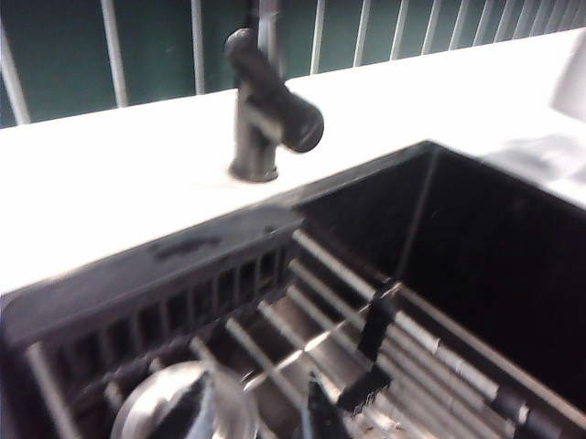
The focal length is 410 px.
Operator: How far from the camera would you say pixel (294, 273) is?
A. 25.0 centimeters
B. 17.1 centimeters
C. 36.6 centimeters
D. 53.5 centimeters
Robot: C
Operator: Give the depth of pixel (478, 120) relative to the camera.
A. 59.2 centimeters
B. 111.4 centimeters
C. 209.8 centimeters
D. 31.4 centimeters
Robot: A
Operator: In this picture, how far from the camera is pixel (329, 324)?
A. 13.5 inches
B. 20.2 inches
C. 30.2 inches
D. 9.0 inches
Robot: A
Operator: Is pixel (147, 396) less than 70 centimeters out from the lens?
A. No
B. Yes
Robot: B
